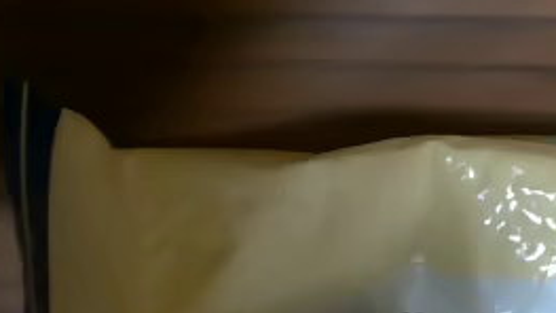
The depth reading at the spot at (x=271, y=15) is 90 mm.
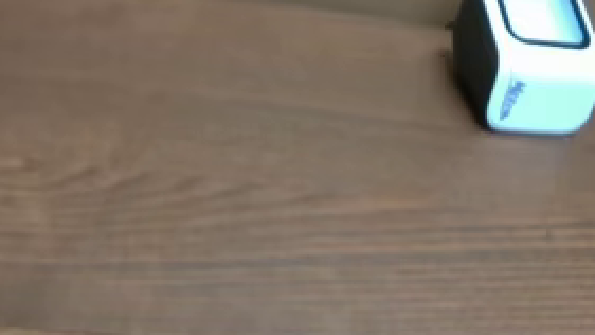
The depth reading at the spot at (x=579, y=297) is 396 mm.
